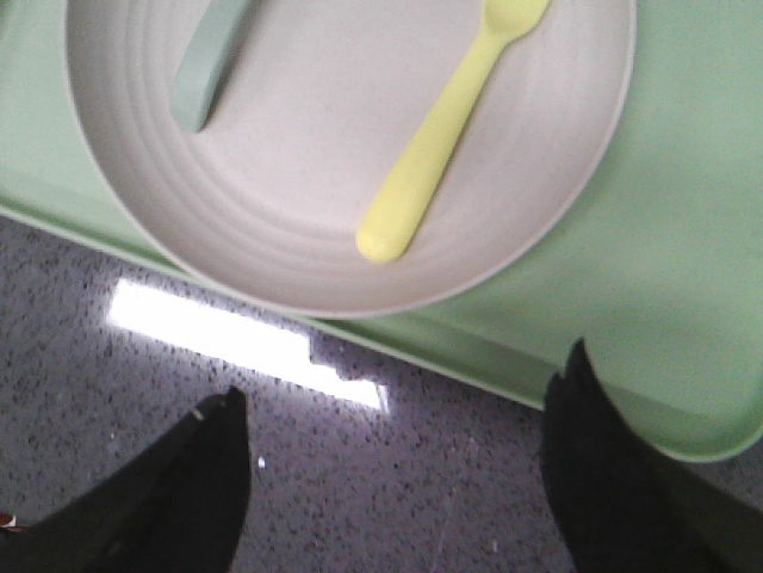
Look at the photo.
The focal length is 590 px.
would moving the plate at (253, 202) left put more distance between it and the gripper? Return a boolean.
true
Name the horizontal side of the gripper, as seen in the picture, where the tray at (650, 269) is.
right
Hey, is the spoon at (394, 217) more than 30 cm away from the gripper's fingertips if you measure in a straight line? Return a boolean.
false
